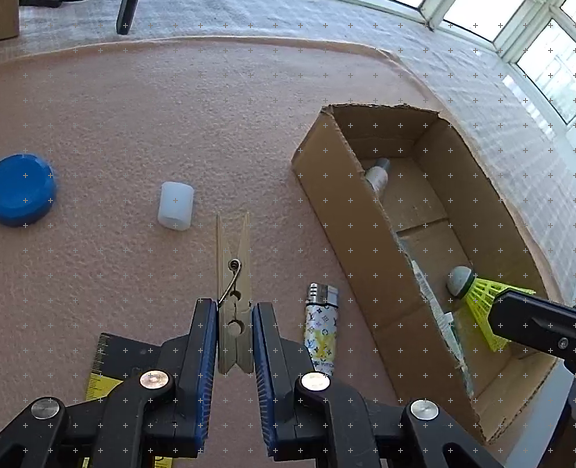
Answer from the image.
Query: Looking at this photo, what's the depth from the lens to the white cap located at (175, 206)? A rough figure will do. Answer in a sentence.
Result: The camera depth at the white cap located at (175, 206) is 8in.
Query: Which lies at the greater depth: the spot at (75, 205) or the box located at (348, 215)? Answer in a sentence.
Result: In terms of distance to the camera, between the spot at (75, 205) and the box located at (348, 215) the larger belongs to the box located at (348, 215).
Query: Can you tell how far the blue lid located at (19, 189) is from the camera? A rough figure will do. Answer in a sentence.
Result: The blue lid located at (19, 189) has a depth from the camera of 7in.
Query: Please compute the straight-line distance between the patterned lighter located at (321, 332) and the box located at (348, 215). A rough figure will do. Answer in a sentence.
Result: The actual distance between the patterned lighter located at (321, 332) and the box located at (348, 215) is close to 3in.
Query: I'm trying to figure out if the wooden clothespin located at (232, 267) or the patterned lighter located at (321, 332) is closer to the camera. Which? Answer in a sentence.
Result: Comparing how far the wooden clothespin located at (232, 267) and the patterned lighter located at (321, 332) are from the camera, the nearer is the wooden clothespin.
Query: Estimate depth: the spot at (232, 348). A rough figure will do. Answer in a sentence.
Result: The distance from the camera to the spot at (232, 348) comes out to 5in.
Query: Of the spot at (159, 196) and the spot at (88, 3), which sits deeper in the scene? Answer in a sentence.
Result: Measured from the camera, the farther of the spot at (159, 196) and the spot at (88, 3) is the spot at (88, 3).
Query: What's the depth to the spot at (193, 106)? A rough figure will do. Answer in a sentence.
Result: The spot at (193, 106) lies at roughly 11in from the camera.
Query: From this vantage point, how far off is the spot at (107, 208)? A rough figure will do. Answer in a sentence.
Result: From the viewpoint of this photo, the spot at (107, 208) is 8in away.
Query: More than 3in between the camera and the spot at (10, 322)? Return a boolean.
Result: true
